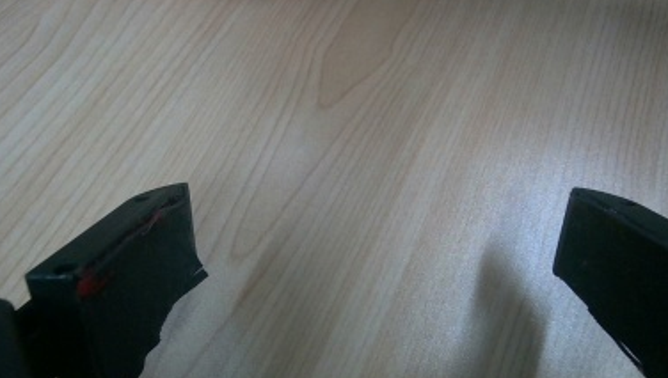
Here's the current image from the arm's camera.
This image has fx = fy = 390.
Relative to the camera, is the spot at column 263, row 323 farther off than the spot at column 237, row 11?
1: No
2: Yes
1: No
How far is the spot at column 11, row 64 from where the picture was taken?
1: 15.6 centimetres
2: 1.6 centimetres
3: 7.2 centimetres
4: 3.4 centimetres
1: 15.6 centimetres
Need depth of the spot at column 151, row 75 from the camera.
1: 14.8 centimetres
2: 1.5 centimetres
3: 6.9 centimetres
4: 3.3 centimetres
1: 14.8 centimetres
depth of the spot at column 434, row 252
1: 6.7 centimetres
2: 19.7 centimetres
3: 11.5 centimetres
3: 11.5 centimetres
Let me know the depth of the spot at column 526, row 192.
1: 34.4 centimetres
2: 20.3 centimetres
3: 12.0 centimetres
3: 12.0 centimetres
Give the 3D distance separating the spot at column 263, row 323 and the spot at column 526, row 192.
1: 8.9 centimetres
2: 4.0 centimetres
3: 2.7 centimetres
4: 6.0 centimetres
1: 8.9 centimetres
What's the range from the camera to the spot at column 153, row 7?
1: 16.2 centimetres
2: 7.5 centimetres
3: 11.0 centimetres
1: 16.2 centimetres
